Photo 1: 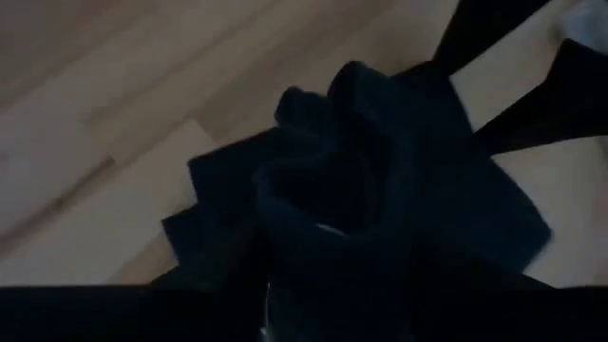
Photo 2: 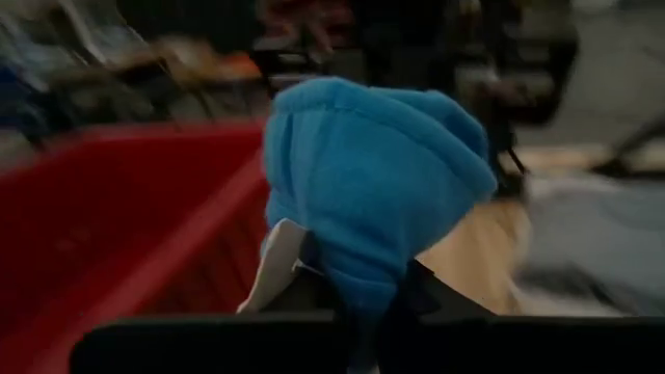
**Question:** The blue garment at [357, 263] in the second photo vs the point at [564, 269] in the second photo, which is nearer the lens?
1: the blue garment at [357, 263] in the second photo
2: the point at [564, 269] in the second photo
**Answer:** 1

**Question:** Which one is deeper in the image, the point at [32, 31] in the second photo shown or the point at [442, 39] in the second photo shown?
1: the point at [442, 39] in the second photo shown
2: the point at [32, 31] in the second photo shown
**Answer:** 2

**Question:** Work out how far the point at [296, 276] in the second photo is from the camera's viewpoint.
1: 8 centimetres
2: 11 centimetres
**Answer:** 1

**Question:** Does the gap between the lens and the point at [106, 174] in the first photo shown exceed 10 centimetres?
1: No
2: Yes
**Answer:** 2

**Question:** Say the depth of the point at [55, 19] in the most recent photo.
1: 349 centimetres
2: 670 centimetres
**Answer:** 1

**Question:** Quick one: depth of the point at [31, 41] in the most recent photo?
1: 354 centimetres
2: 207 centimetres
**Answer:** 1

